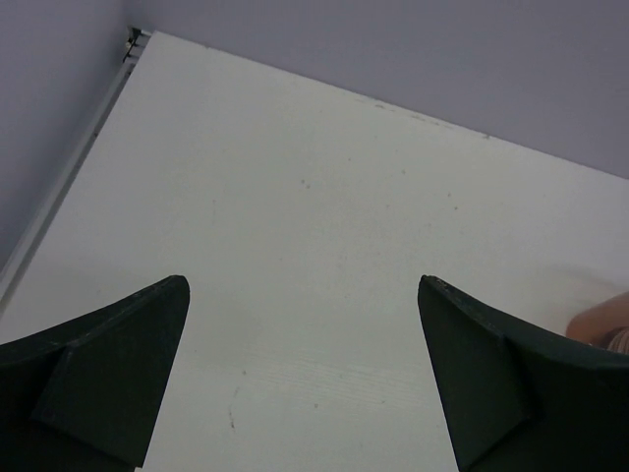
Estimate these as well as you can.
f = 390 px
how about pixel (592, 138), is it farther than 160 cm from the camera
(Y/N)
N

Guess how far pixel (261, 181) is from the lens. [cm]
56.1 cm

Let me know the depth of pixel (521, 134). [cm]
75.2 cm

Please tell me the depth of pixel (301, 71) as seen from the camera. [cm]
68.5 cm

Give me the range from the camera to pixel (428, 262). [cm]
57.6 cm

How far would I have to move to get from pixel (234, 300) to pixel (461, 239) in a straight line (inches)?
14.5 in

